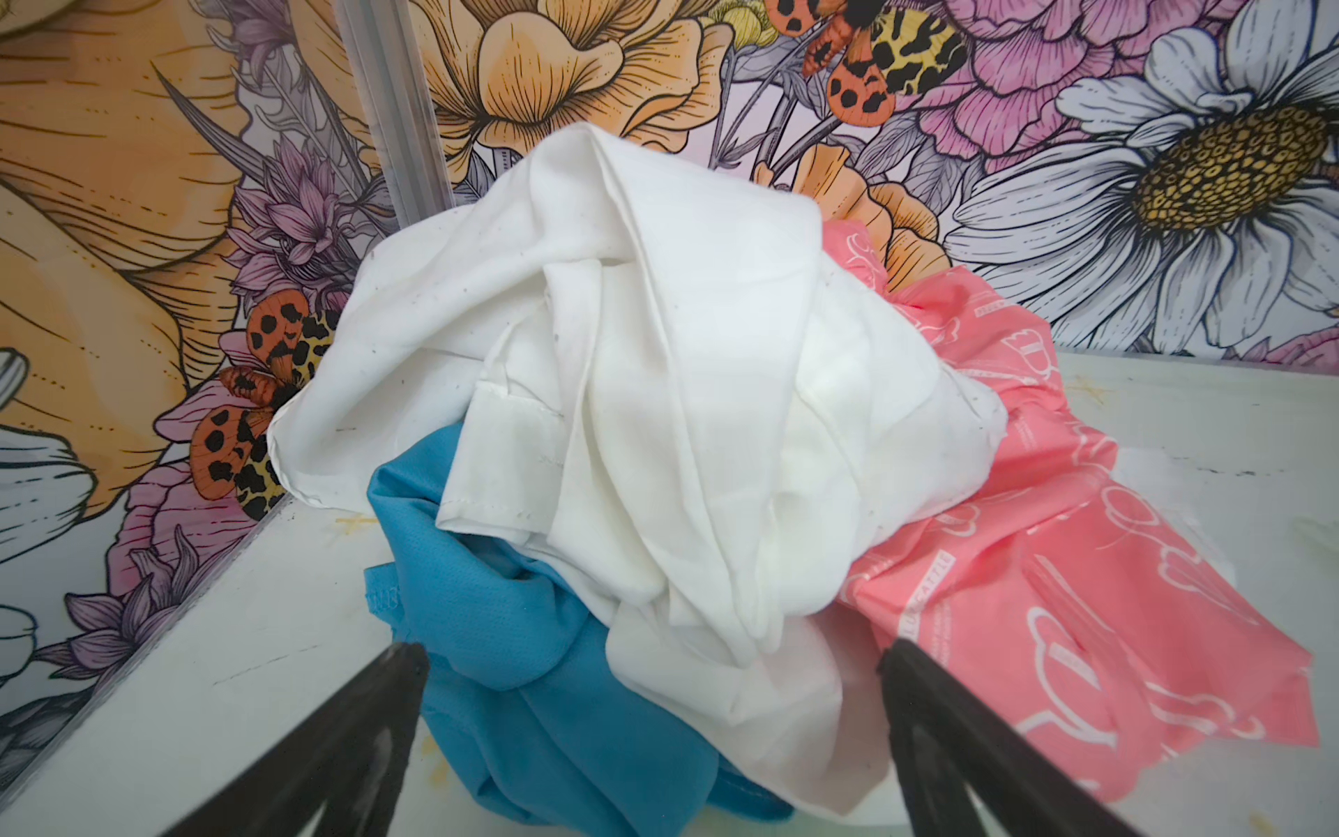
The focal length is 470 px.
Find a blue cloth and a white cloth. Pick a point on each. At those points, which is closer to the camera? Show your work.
Blue cloth: pixel (565, 751), depth ≈ 15.2 cm
White cloth: pixel (718, 416), depth ≈ 11.5 cm
Depths: 11.5 < 15.2
Closer to the camera: white cloth
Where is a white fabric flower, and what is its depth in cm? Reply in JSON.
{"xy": [1169, 222], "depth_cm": 36.6}
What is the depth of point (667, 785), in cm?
14.2
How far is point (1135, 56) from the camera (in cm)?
31.7
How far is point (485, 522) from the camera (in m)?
0.16
